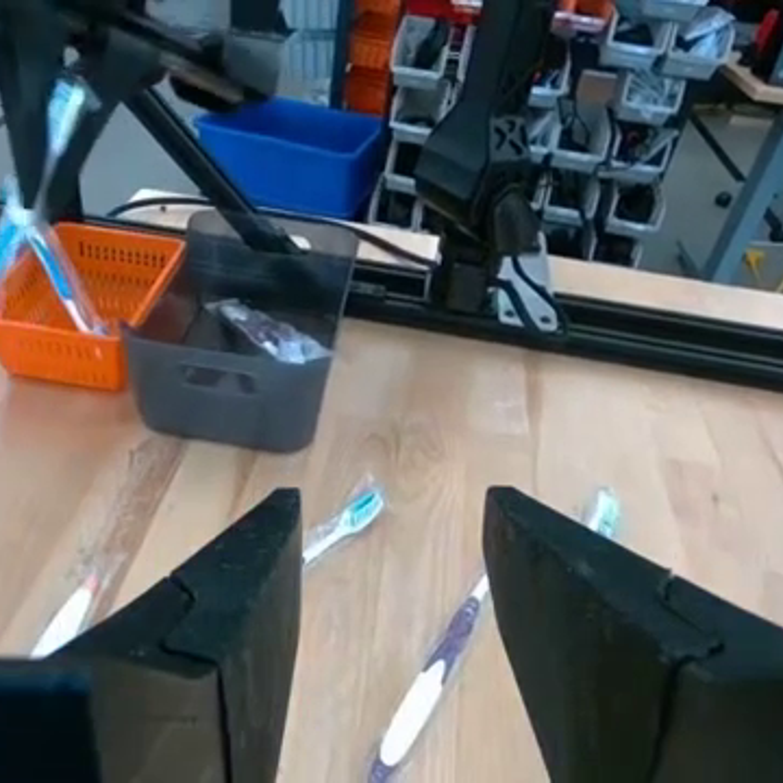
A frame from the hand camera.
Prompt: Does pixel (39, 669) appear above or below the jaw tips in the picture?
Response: Below.

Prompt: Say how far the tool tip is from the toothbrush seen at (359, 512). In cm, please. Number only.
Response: 32.7

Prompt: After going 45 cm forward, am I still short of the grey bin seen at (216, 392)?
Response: No.

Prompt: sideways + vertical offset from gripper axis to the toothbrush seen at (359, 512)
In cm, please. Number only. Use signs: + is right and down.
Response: 1.0, 16.3

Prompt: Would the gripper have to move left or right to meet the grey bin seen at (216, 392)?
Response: left

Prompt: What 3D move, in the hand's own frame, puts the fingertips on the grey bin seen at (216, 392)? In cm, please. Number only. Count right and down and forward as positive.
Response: -8.0, 10.0, 32.3

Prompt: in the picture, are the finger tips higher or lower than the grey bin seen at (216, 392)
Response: Lower.

